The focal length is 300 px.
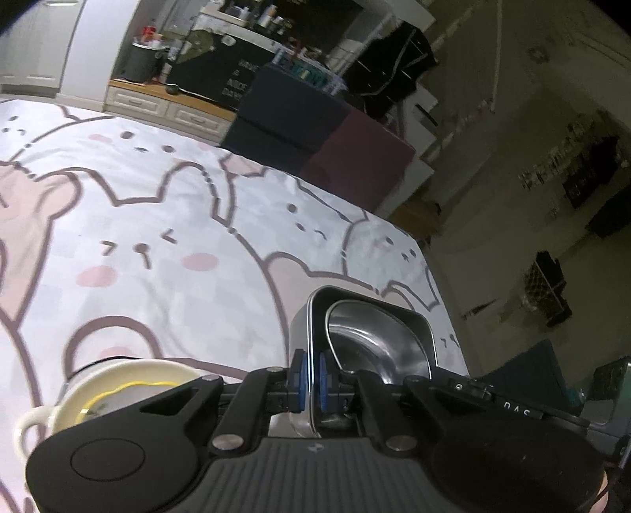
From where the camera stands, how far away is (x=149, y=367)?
19.7 cm

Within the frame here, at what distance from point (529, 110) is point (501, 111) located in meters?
0.432

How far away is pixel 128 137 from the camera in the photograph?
0.392m

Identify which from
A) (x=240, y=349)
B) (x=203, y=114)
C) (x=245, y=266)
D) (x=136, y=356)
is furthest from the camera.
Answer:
(x=203, y=114)

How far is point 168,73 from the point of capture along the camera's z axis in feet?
4.603

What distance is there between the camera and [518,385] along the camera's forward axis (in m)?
1.009

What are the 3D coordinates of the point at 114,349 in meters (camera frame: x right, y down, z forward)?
(-0.196, 0.059, 0.236)

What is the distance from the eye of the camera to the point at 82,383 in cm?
15.7

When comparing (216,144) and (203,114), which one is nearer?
(203,114)

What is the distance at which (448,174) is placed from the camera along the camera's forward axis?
8.916 feet

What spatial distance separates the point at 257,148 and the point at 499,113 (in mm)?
2269

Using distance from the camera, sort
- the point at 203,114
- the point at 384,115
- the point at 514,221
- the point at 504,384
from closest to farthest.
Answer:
the point at 504,384 → the point at 203,114 → the point at 384,115 → the point at 514,221

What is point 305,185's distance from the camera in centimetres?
61.4

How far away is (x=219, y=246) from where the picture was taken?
0.388 metres

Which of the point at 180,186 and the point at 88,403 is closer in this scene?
the point at 88,403

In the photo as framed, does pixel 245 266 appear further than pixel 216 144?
No

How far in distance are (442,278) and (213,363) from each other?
2.838 m

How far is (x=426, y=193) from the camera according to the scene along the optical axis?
2.981 meters

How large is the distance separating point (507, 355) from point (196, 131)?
116.16 inches

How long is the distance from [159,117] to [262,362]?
2.038m

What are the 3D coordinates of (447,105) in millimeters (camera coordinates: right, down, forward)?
(1010, -1394, 1761)

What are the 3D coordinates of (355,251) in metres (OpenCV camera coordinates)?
(0.079, -0.073, 0.575)

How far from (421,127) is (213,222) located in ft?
6.901
